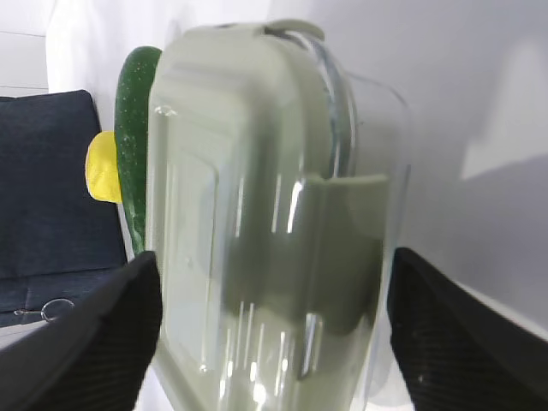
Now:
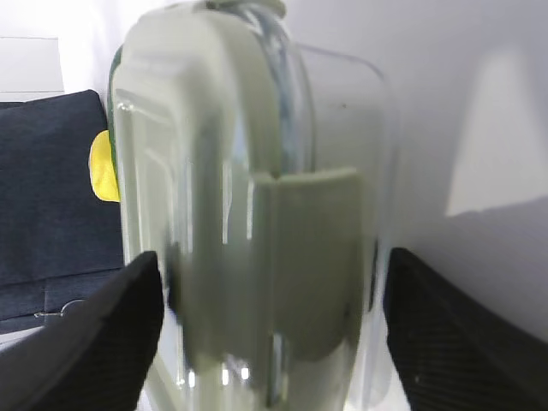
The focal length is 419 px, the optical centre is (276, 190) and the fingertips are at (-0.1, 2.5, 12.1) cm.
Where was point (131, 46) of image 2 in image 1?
[173, 57]
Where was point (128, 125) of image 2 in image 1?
[163, 128]
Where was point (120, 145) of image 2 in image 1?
[153, 147]
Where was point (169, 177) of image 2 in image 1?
[212, 177]
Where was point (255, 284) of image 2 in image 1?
[300, 264]
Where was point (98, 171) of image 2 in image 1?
[95, 171]
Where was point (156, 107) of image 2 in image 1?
[202, 114]
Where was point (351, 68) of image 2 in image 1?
[376, 92]
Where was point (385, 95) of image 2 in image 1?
[405, 116]
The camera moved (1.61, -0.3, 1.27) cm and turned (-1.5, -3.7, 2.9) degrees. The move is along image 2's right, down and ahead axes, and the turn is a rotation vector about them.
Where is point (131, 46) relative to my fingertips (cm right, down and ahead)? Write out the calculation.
Same point in image 1: (173, 57)
Lens distortion: small
Without the rotation = (173, 57) rotated by (1.5, 3.7, -2.9) degrees = (194, 52)
Parallax in x = 194 − 131 = 63 px
Pixels from centre = 194 − 276 = -82 px
Depth = (focal length × move right − pixels from centre × move ahead) ÷ parallax = (419 × 1.61 − (-82) × 1.27) ÷ 63 = (674.59 − (-104.14)) ÷ 63 = 778.73 ÷ 63 = 12.4 cm
Right of the camera = (x − centre x) × depth ÷ focal length = (131 − 276) × 12.4 ÷ 419 = -4.3 cm
Down from the camera = (y − centre y) × depth ÷ focal length = (46 − 190) × 12.4 ÷ 419 = -4.3 cm
From the fingertips = (right, down, depth) − fingertips = (-4.3, -4.3, 12.4) − (-0.1, 2.5, 12.1) = (-4.2, -6.8, 0.3) cm
Between the fingers? no
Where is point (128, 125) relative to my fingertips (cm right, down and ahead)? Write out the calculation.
Same point in image 1: (163, 128)
Lens distortion: small
Without the rotation = (163, 128) rotated by (1.5, 3.7, -2.9) degrees = (188, 123)
Parallax in x = 188 − 128 = 60 px
Pixels from centre = 188 − 276 = -88 px
Depth = (focal length × move right − pixels from centre × move ahead) ÷ parallax = (419 × 1.61 − (-88) × 1.27) ÷ 60 = (674.59 − (-111.76)) ÷ 60 = 786.35 ÷ 60 = 13.1 cm
Right of the camera = (x − centre x) × depth ÷ focal length = (128 − 276) × 13.1 ÷ 419 = -4.6 cm
Down from the camera = (y − centre y) × depth ÷ focal length = (125 − 190) × 13.1 ÷ 419 = -2.0 cm
From the fingertips = (right, down, depth) − fingertips = (-4.6, -2.0, 13.1) − (-0.1, 2.5, 12.1) = (-4.5, -4.5, 1.0) cm
Between the fingers? no
